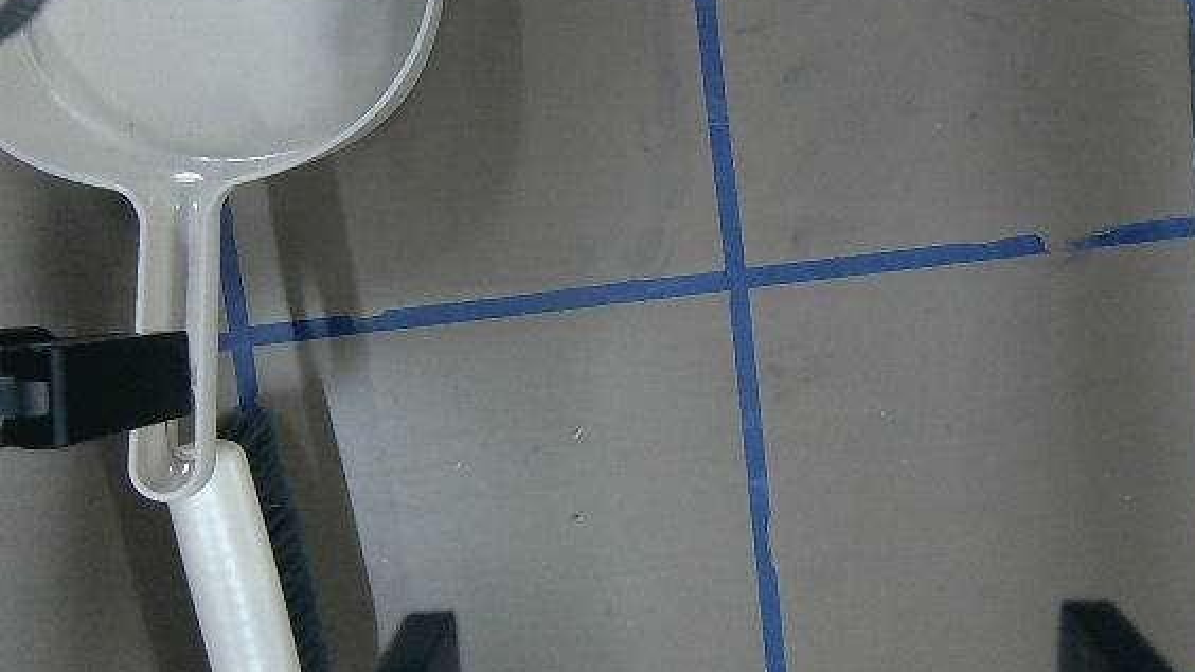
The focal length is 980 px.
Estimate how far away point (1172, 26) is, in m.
0.48
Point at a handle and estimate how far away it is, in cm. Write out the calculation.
Pixel: (219, 522)
Edge pixels: (194, 606), (278, 585)
Size in the image = √((278 - 194)² + (606 - 585)²) = 87 px
Physical size ≈ 3.7 cm
Distance from the camera = focal length · physical size / size in the image = 980 · 3.7 / 87 = 41.7 cm
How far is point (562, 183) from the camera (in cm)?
47.8
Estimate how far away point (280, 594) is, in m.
0.44
